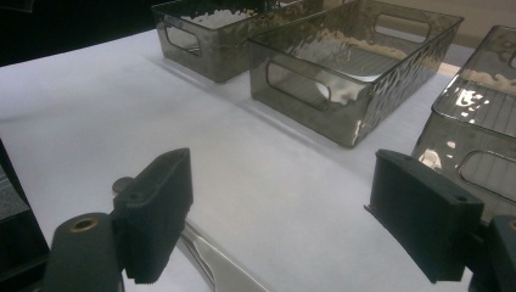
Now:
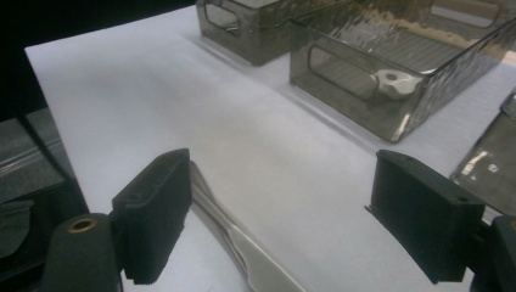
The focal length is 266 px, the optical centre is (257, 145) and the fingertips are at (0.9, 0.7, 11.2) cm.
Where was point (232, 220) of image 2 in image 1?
[197, 231]
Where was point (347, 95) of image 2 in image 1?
[305, 106]
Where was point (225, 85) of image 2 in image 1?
[189, 103]
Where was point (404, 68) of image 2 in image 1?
[351, 78]
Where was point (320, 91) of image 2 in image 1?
[280, 104]
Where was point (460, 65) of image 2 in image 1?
[400, 74]
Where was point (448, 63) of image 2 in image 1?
[388, 72]
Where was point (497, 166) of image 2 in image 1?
[439, 161]
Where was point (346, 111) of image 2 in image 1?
[305, 121]
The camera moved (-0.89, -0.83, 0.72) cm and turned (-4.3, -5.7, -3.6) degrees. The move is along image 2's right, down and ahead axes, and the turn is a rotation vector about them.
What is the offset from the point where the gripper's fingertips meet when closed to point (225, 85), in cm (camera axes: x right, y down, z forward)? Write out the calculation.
In image 1: (189, 103)
Lens distortion: small
With the camera's turn undone = (189, 103) rotated by (4.3, 5.7, 3.6) degrees = (219, 80)
Shift in x = 219 - 225 = -6 px, too small to triangulate
Depth ≈ 33.4 cm
Right of the camera = (x - centre x) · depth / focal length = (225 - 257) · 33.4 / 266 = -4.0 cm
Down from the camera = (y - centre y) · depth / focal length = (85 - 145) · 33.4 / 266 = -7.5 cm
Offset = (right, down, depth) - fingertips = (-4.0, -7.5, 33.4) - (0.9, 0.7, 11.2) = (-4.9, -8.2, 22.2) cm
If I closed now, would that point be between the fingertips? no
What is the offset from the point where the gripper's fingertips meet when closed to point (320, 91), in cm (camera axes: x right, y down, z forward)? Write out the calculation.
In image 1: (280, 104)
Lens distortion: small
With the camera's turn undone = (280, 104) rotated by (4.3, 5.7, 3.6) degrees = (311, 85)
Shift in x = 311 - 320 = -9 px, too small to triangulate
Depth ≈ 29.5 cm
Right of the camera = (x - centre x) · depth / focal length = (320 - 257) · 29.5 / 266 = 7.0 cm
Down from the camera = (y - centre y) · depth / focal length = (91 - 145) · 29.5 / 266 = -6.0 cm
Offset = (right, down, depth) - fingertips = (7.0, -6.0, 29.5) - (0.9, 0.7, 11.2) = (6.1, -6.7, 18.3) cm
If I closed now, would that point be between the fingertips? no
